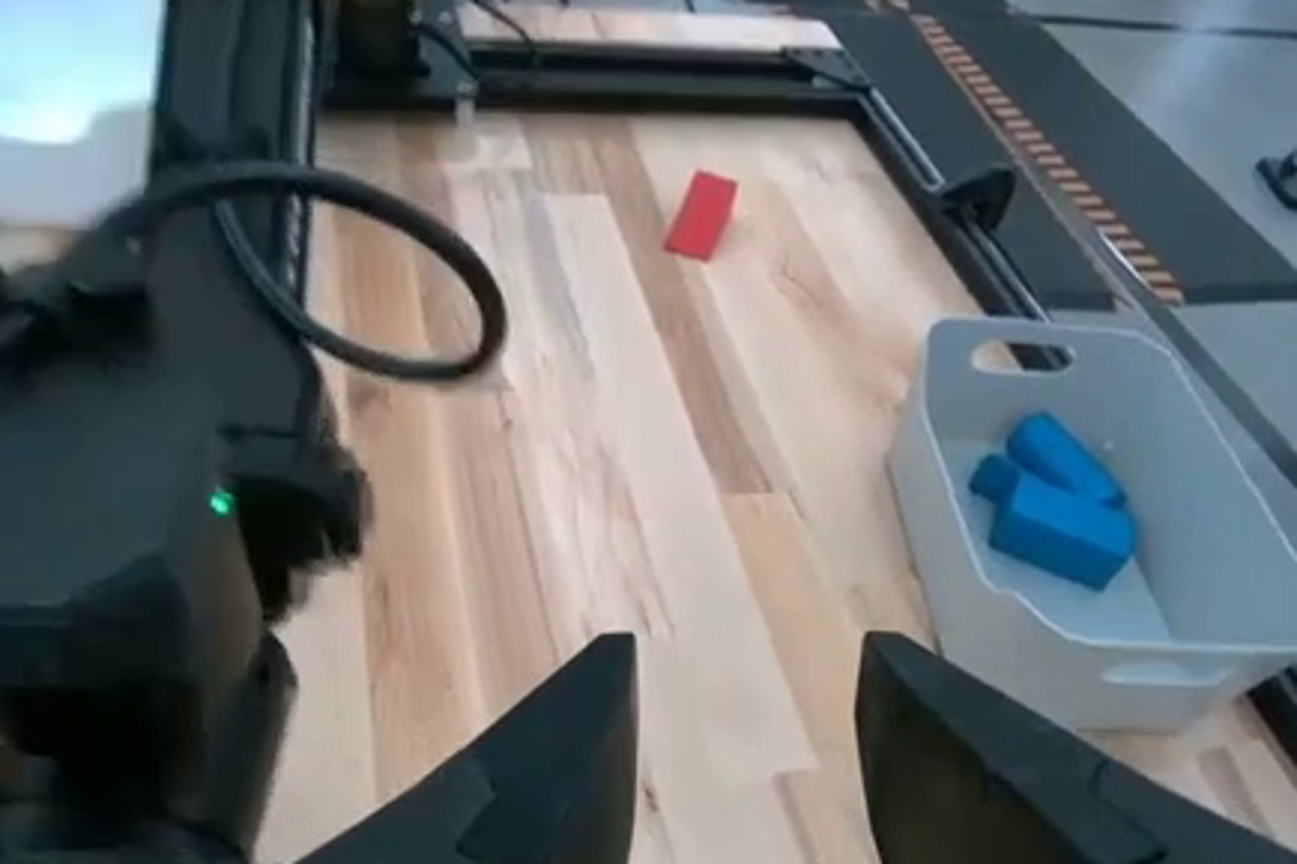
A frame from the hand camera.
Across, is the white bin near (1119, 656) bigger than 66 mm?
1: Yes
2: No
1
Which one's nearer, the white bin near (1119, 656) or the blue block near (1047, 449)?
1: the blue block
2: the white bin
2
The white bin near (1119, 656) and the blue block near (1047, 449): distance?
1: 95 mm
2: 163 mm
2
